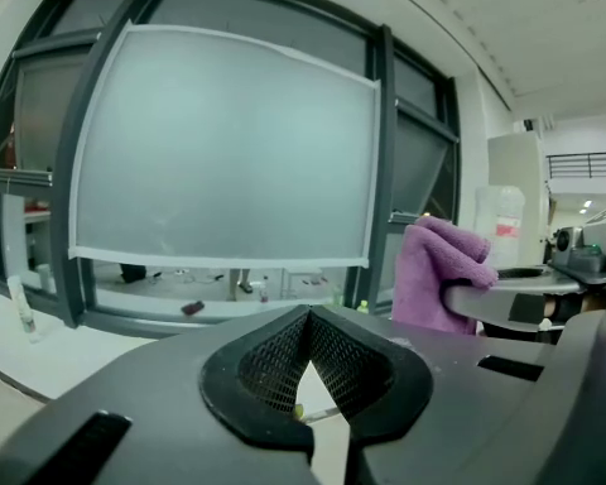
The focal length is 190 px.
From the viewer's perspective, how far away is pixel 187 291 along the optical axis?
3.891 ft

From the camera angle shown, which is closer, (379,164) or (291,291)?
(379,164)

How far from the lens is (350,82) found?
0.932 meters

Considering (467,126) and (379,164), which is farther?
(467,126)

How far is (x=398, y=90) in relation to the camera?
114.4 centimetres

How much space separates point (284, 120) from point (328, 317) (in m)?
1.013

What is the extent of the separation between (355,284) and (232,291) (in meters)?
0.803

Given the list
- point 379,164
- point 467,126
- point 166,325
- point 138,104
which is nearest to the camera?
point 138,104

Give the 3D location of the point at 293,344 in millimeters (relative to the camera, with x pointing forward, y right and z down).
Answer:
(99, -5, 55)

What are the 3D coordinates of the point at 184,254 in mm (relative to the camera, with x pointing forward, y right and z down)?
(822, -552, 69)

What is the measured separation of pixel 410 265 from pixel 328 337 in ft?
0.254

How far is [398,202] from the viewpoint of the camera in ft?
3.957

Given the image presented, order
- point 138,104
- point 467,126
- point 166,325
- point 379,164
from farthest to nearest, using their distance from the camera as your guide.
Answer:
point 467,126
point 379,164
point 166,325
point 138,104

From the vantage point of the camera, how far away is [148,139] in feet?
2.140

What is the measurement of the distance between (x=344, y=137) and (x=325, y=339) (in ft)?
3.730

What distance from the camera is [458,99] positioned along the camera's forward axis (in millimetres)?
1194

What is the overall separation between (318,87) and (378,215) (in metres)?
0.831

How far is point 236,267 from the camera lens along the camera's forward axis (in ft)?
3.012

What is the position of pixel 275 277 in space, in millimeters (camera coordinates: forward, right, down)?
(1346, -190, 247)

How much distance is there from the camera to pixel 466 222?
4.382 ft

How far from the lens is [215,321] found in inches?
39.72

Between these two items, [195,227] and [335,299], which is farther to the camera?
[335,299]

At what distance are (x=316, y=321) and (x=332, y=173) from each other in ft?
3.328
